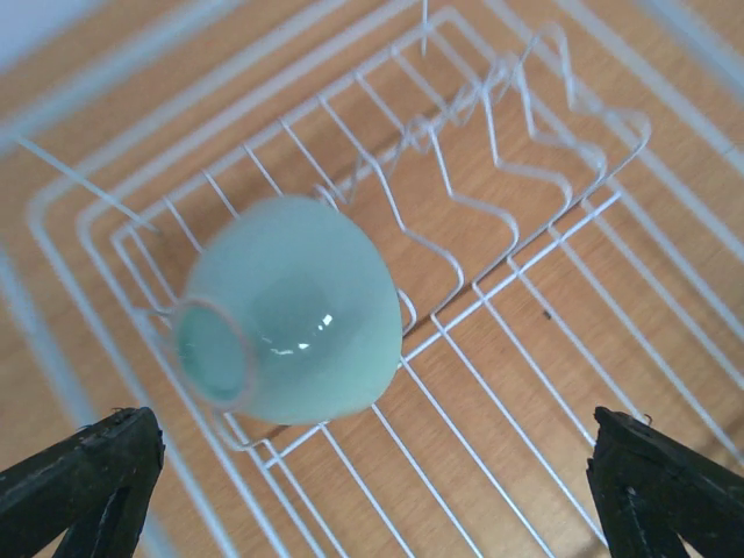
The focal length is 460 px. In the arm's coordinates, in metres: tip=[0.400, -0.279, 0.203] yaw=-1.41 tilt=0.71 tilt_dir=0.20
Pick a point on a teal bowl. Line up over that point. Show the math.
Teal bowl: pixel (285, 326)
Spot straight below the gripper: (383, 410)
Error right in the picture ≈ -0.039 m
Error up in the picture ≈ 0.036 m
Picture right, in the arm's axes = (cos(yaw), sin(yaw)) = (cos(-1.41), sin(-1.41)) = (0.160, -0.987)
Picture up, in the arm's axes = (-sin(yaw), cos(yaw)) = (0.987, 0.160)
Move = error right × picture right + error up × picture up = -0.039 × (0.160, -0.987) + 0.036 × (0.987, 0.160) = (0.029, 0.044) m
New position = tip + move = (0.400, -0.279) + (0.029, 0.044) = (0.429, -0.235) m
Length of the move = √(0.029² + 0.044²) = 0.053 m
Lined up to begin with (within 0.02 m)? 0.053 ≥ 0.02, so no
